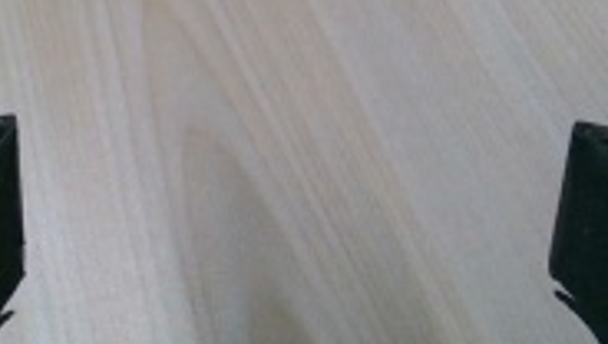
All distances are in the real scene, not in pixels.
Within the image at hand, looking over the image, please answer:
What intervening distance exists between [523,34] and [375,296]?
0.07m

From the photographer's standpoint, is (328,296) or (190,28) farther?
(190,28)

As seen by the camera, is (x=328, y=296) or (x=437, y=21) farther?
(x=437, y=21)

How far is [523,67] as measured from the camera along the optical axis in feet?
0.55

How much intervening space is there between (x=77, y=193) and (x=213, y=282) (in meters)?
0.04

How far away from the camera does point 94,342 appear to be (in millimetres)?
151

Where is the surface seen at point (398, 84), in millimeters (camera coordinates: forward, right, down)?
(168, 21, -20)

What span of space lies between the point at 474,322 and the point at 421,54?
0.06 meters

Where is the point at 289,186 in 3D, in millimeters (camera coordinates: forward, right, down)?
(161, -4, 3)

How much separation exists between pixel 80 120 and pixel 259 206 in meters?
0.05

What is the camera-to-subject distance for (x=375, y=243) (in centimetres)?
15.4

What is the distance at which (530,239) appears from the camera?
153 mm

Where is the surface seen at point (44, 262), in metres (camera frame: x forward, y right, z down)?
(0.158, -0.058, 0.020)

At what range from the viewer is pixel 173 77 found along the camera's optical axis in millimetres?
173

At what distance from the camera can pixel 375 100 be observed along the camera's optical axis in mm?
167

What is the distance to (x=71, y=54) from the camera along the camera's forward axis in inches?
7.02

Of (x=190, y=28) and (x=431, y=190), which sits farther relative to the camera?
(x=190, y=28)

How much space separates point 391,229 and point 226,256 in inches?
1.39

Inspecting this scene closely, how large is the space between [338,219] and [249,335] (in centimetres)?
3.0

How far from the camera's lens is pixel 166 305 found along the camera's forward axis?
0.15 meters

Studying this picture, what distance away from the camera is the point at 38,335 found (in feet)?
0.50
